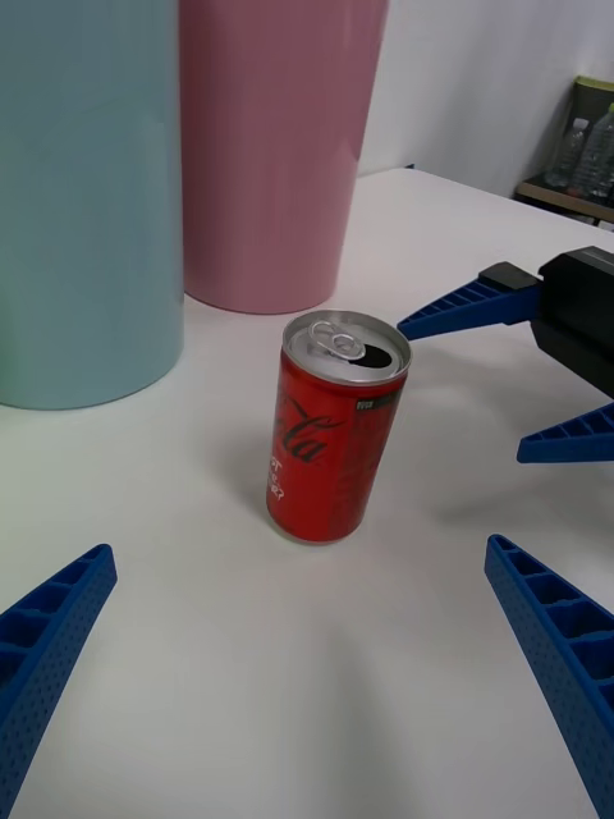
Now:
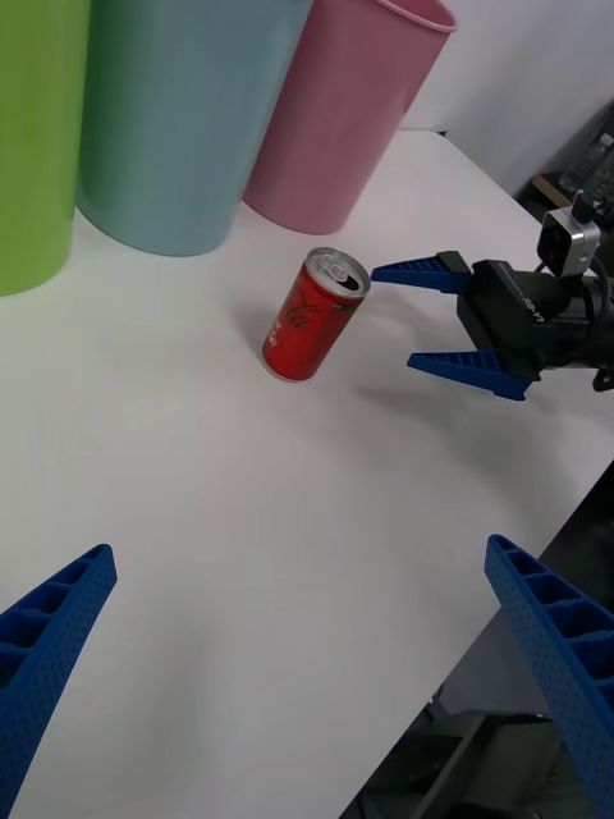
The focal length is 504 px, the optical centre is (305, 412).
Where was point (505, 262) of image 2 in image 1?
[592, 248]
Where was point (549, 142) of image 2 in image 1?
[522, 145]
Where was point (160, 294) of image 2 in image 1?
[90, 468]
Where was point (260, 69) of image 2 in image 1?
[123, 83]
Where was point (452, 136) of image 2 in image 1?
[421, 166]
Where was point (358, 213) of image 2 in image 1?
[348, 269]
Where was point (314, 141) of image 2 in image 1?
[257, 189]
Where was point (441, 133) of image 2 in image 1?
[409, 167]
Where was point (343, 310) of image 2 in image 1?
[378, 407]
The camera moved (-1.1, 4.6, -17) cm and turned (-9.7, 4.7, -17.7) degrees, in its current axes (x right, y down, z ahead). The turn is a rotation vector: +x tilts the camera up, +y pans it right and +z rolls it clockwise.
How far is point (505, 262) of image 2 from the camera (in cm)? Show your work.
Match in image 1: (592, 248)
Lens distortion: small
Without the rotation = (592, 248) rotated by (9.7, -4.7, 17.7) degrees = (603, 252)
Parallax in x = 603 − 505 = 98 px
Pixels from centre = 603 − 305 = 298 px
Depth = (focal length × move right − pixels from centre × move ahead) ÷ parallax = (504 × (-1.1) − 298 × (-17)) ÷ 98 = (-554.4 − (-5066)) ÷ 98 = 4511.6 ÷ 98 = 46.0 cm
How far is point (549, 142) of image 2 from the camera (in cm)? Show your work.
Match in image 1: (522, 145)
Lens distortion: small
Without the rotation = (522, 145) rotated by (9.7, -4.7, 17.7) degrees = (581, 120)
Parallax in x = 581 − 549 = 32 px
Pixels from centre = 581 − 305 = 276 px
Depth = (focal length × move right − pixels from centre × move ahead) ÷ parallax = (504 × (-1.1) − 276 × (-17)) ÷ 32 = (-554.4 − (-4692)) ÷ 32 = 4137.6 ÷ 32 = 129.3 cm
